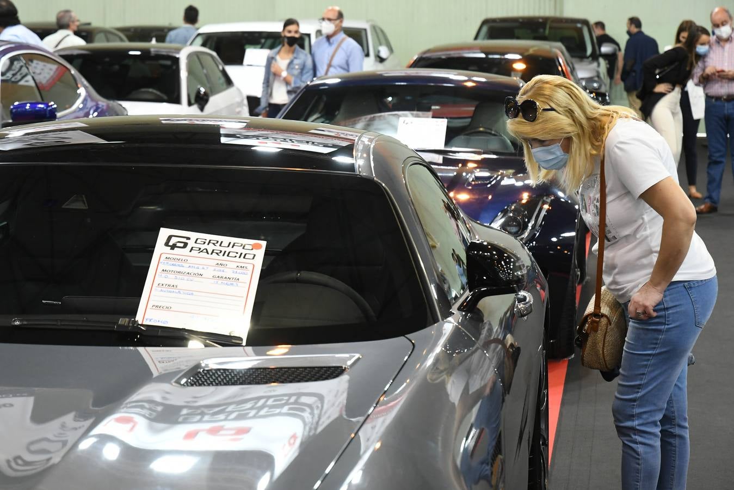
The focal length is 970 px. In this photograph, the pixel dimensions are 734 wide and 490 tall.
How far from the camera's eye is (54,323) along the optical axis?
2.38 metres

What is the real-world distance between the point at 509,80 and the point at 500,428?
425 centimetres

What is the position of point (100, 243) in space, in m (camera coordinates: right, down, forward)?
(-0.74, 0.00, 2.69)

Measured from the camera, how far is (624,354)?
3.02 m

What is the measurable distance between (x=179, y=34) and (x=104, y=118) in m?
12.2

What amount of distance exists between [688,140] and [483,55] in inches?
109

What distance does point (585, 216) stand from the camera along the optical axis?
3102 mm

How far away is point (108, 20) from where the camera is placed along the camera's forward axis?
21828 millimetres

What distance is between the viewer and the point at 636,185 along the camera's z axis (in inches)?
108

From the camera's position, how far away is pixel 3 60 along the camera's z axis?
7.39m

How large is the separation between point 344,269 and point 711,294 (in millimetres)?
1210

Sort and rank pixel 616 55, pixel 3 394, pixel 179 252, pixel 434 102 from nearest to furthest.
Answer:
1. pixel 3 394
2. pixel 179 252
3. pixel 434 102
4. pixel 616 55

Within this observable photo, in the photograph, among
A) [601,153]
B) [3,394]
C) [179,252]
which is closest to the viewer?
[3,394]

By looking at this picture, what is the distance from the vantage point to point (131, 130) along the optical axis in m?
2.83

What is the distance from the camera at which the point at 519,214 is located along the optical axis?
4867mm

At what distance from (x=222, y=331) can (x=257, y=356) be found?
0.14m

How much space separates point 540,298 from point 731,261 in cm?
496

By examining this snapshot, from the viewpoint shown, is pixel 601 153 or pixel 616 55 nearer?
pixel 601 153

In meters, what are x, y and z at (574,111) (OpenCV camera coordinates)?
(0.62, -0.40, 2.88)

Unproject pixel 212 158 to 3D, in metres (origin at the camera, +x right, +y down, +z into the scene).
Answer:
(-0.42, -0.24, 2.66)

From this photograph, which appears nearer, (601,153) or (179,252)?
(179,252)

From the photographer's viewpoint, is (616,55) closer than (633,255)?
No

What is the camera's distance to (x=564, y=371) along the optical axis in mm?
5207
